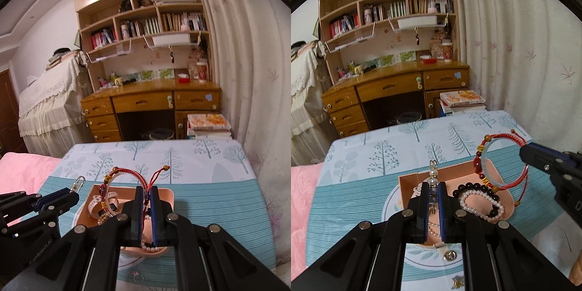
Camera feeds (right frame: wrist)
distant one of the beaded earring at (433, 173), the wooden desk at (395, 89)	the wooden desk
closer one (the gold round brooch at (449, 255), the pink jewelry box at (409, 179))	the gold round brooch
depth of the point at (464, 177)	0.28 meters
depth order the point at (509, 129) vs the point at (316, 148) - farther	the point at (316, 148)
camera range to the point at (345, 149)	0.37 meters
